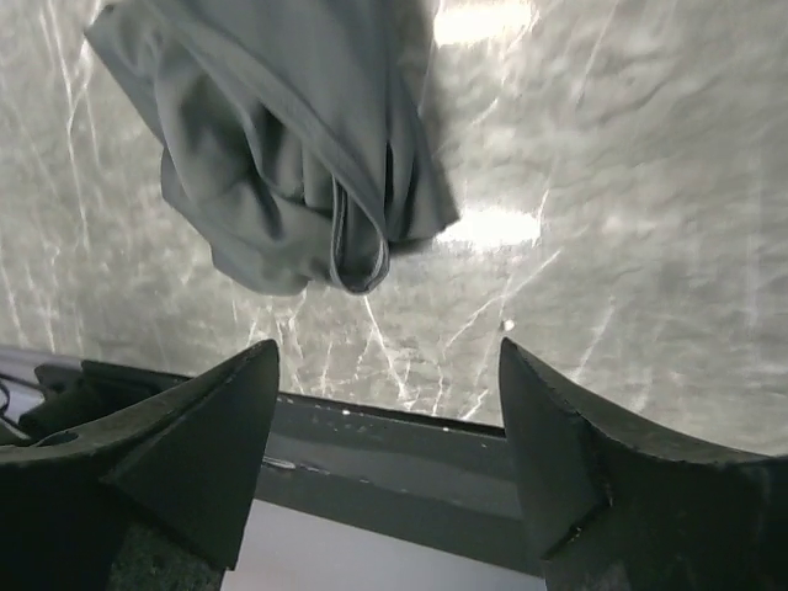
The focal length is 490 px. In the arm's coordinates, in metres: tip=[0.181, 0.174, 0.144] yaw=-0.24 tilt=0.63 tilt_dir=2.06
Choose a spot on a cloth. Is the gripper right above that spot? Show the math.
Cloth: pixel (277, 105)
Spot straight below the gripper: (506, 236)
Offset right in the image ≈ -0.090 m
Offset up in the image ≈ 0.068 m
Image right, in the arm's axes = (cos(yaw), sin(yaw)) = (cos(-0.24), sin(-0.24)) = (0.971, -0.238)
Image up, in the arm's axes = (-sin(yaw), cos(yaw)) = (0.238, 0.971)
Move = offset right · image right + offset up · image up = -0.090 · (0.971, -0.238) + 0.068 · (0.238, 0.971) = (-0.071, 0.087) m
Goal = tip + move = (0.181, 0.174) + (-0.071, 0.087) = (0.110, 0.261) m
Distance to move = √((-0.071)² + 0.087²) = 0.112 m
Lined up (within 0.02 m)? 0.112 ≥ 0.02, so no
